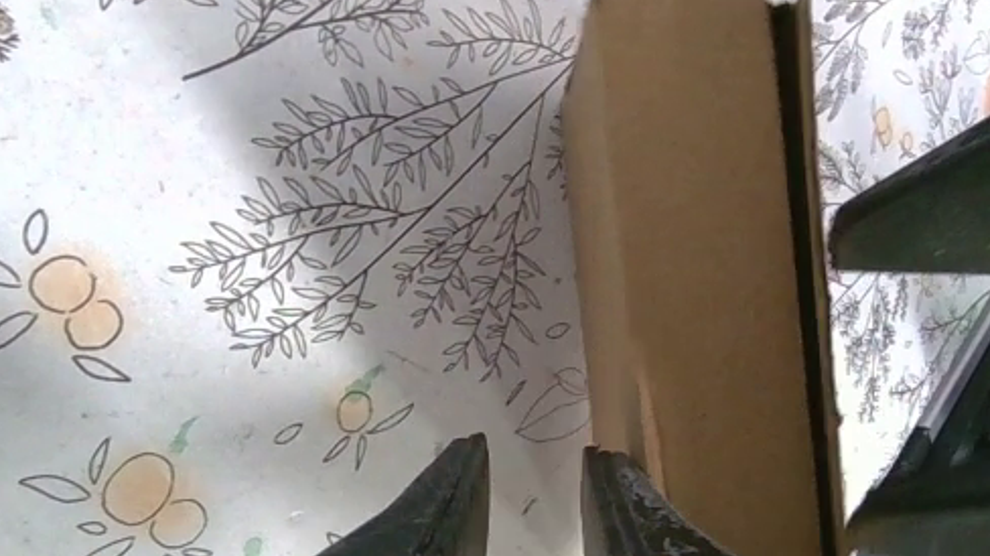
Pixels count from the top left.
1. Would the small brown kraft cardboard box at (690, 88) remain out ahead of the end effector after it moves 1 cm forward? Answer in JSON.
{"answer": true}
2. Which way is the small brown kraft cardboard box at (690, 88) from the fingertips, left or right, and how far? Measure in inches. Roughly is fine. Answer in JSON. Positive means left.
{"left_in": -1}
